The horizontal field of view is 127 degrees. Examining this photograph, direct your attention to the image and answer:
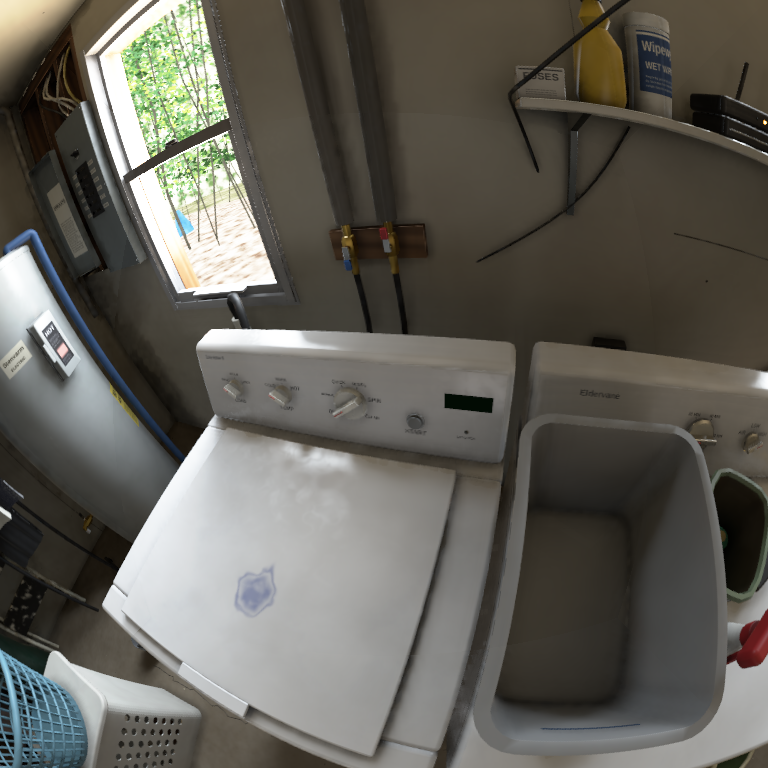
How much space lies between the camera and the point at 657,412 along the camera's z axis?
1.460ft

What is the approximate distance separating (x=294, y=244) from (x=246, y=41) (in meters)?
0.621

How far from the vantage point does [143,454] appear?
1.340m

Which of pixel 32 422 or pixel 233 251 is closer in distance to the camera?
pixel 32 422

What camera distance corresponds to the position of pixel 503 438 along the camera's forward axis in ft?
1.831

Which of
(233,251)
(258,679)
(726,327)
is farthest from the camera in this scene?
(233,251)

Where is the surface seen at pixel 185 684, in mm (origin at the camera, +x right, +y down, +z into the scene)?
(-882, 1335, 936)

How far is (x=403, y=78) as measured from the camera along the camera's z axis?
53.8 cm

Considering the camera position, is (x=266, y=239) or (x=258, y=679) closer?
(x=258, y=679)

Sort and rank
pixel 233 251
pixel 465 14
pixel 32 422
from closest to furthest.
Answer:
1. pixel 465 14
2. pixel 32 422
3. pixel 233 251

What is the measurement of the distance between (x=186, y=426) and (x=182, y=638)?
80.44 inches

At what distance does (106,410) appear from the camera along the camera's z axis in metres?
1.145

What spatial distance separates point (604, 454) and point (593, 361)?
15.6cm

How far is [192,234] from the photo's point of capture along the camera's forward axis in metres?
8.971

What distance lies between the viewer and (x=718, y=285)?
58.0 centimetres

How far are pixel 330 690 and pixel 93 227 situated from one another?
1.760 meters

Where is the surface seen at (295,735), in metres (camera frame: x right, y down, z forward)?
(-0.124, 0.494, 0.293)

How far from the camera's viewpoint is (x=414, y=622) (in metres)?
0.403

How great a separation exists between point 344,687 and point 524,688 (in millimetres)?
245

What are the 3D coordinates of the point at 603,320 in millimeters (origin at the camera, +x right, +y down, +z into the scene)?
(597, -173, 799)

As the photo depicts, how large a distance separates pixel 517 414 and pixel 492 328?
372 millimetres

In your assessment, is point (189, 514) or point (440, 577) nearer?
point (440, 577)

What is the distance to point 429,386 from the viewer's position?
0.559 meters
